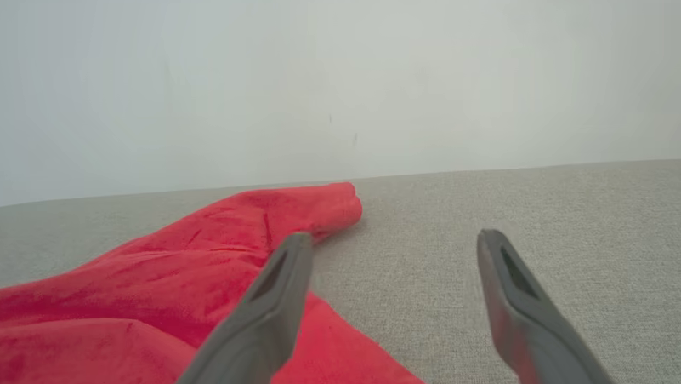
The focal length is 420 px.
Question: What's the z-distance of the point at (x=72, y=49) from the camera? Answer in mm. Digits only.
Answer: 737

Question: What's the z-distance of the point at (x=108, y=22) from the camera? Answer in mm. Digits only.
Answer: 704

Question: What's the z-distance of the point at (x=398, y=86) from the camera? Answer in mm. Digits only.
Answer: 635

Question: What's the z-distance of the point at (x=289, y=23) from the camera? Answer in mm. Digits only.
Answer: 639

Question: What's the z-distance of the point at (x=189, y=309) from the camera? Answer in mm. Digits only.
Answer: 256

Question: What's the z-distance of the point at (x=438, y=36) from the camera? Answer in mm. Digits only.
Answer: 595

